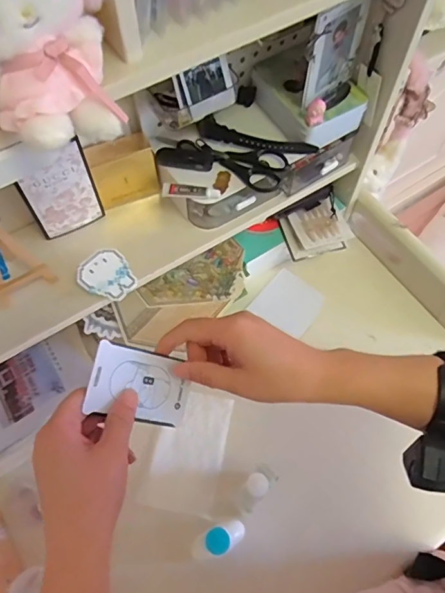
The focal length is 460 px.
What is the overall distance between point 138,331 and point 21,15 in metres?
0.39

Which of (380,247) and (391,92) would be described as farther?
(380,247)

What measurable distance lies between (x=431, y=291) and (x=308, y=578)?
40.9 centimetres

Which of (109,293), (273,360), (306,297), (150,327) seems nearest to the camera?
(273,360)

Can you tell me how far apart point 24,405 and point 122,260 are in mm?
217

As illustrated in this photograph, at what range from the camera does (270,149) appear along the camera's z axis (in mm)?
548

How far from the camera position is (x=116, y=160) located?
1.821ft

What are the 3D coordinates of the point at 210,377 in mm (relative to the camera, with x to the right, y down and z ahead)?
(-9, 62, 350)

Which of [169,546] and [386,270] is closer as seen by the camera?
[169,546]

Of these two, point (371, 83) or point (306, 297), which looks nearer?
point (371, 83)

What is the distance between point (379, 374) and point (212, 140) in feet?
1.15

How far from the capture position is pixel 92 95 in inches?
11.28

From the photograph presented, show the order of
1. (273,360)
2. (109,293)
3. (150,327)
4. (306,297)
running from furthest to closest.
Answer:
(306,297) → (150,327) → (109,293) → (273,360)

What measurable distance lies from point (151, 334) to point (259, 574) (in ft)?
1.02

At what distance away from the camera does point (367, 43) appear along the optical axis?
51.3cm

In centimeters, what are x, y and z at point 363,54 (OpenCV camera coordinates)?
(16.0, -27.4, 52.5)

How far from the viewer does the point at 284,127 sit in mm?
567

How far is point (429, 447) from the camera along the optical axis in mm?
318

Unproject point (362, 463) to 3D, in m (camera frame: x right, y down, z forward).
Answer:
(0.177, 0.212, 0.587)

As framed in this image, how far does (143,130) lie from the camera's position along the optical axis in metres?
0.55

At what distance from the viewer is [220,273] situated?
65.0cm

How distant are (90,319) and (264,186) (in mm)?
269

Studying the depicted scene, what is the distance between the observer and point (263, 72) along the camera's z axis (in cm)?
56.5
